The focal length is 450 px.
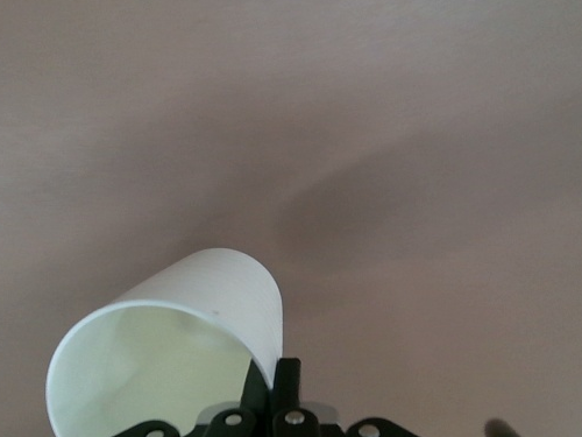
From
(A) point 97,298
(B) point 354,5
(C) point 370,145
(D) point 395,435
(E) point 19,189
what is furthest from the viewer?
(A) point 97,298

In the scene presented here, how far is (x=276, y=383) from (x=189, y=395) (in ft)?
0.242

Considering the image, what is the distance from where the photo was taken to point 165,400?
0.189m

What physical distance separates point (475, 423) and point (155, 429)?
0.277m

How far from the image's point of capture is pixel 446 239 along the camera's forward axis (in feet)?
0.890

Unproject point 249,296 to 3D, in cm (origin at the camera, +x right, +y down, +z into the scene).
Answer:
(-1.5, 2.9, 17.0)

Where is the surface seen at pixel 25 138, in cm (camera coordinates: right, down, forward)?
(-15.7, -4.7, 26.8)

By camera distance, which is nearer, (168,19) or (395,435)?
(395,435)

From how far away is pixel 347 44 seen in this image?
9.44 inches

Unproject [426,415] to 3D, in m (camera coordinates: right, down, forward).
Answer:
(0.096, 0.139, 0.314)

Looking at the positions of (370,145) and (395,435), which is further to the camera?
(370,145)

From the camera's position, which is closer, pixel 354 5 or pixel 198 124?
pixel 354 5

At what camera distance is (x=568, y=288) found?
0.276 m

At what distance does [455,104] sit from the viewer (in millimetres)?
246

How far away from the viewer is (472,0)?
0.228 metres

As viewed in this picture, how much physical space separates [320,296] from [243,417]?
6.82 inches

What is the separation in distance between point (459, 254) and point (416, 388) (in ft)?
0.335

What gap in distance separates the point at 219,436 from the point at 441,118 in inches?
8.00

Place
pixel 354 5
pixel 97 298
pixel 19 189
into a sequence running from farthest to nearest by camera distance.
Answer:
pixel 97 298, pixel 19 189, pixel 354 5

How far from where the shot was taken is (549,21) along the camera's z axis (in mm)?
229

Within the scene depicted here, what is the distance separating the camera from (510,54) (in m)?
0.235

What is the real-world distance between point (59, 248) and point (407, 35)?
245mm

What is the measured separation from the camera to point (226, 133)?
0.259m
